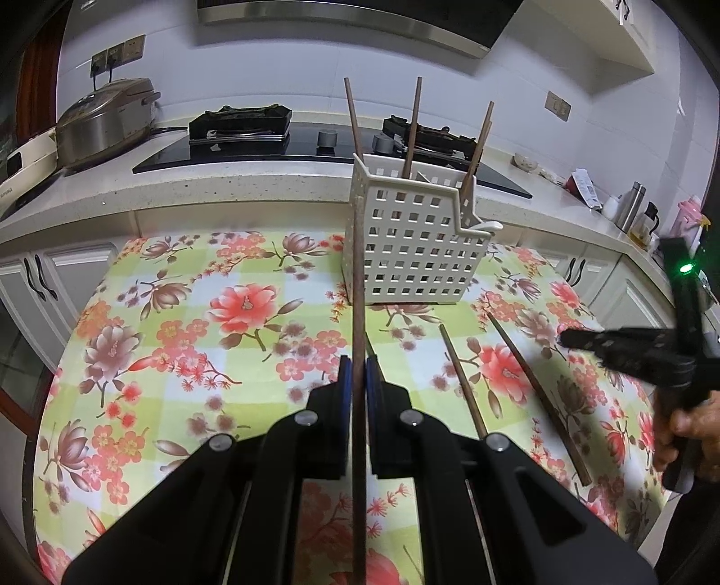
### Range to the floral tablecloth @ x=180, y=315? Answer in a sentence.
The floral tablecloth @ x=180, y=315 lies at roughly 255 mm from the camera.

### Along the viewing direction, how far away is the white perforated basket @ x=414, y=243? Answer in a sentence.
The estimated depth of the white perforated basket @ x=414, y=243 from the camera is 261 mm.

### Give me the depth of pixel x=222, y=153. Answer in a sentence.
Looking through the camera, pixel x=222, y=153 is about 387 mm away.

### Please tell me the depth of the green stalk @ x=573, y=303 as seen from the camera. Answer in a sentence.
I don't see the green stalk anywhere in the frame.

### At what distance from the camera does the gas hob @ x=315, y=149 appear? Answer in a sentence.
The distance between the lens and the gas hob @ x=315, y=149 is 432 mm.

